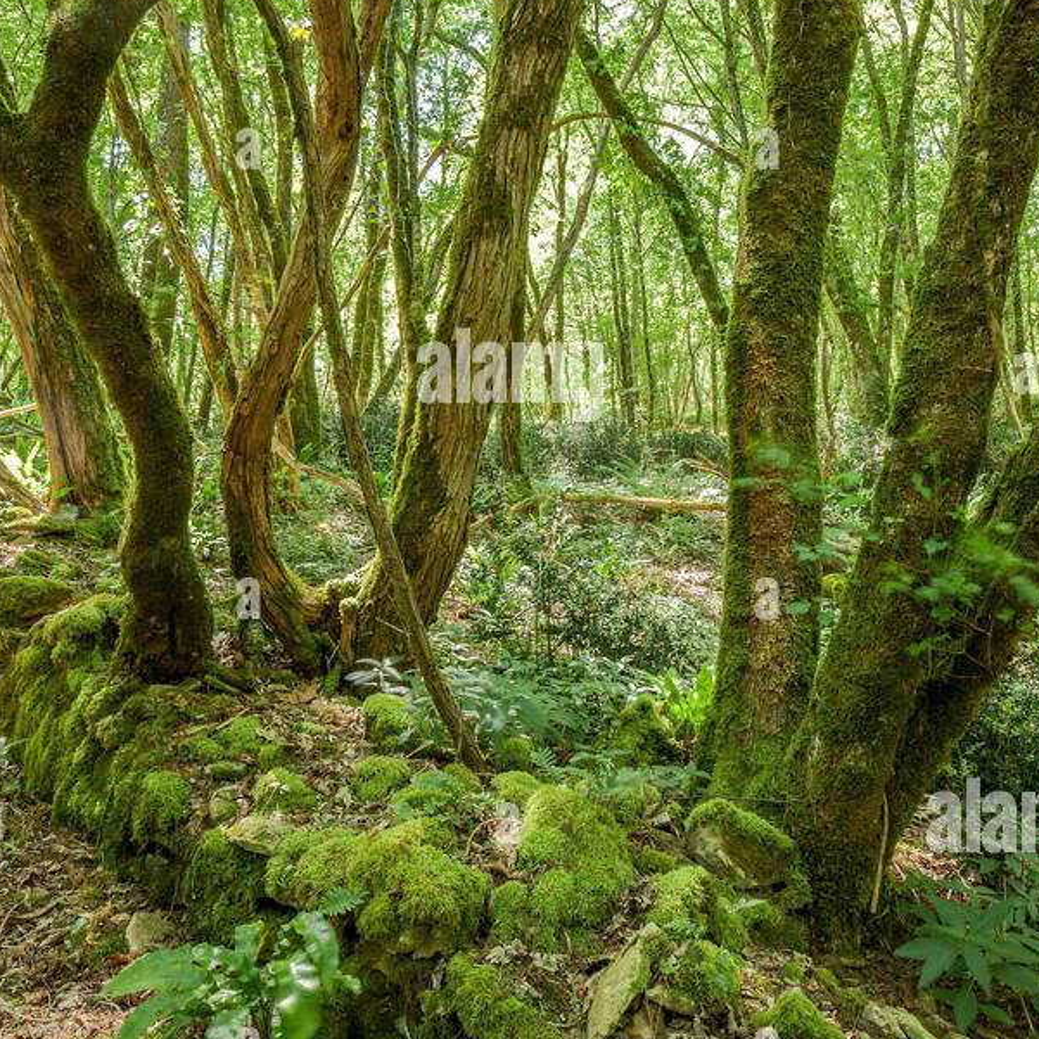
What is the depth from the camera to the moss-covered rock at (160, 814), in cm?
369.1
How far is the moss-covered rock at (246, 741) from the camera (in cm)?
401.6
